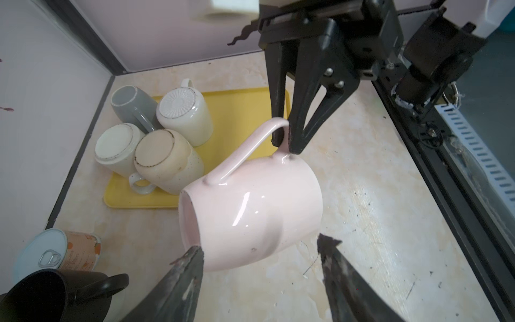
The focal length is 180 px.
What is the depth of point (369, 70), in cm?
13.5
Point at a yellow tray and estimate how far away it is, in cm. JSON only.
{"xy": [240, 108], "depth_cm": 43.3}
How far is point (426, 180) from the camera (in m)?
0.319
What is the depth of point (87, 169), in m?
0.402
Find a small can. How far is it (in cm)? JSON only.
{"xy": [59, 249], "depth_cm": 26.9}
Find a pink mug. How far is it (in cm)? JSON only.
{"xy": [251, 207], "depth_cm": 12.2}
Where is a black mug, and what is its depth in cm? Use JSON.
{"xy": [54, 295], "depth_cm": 23.7}
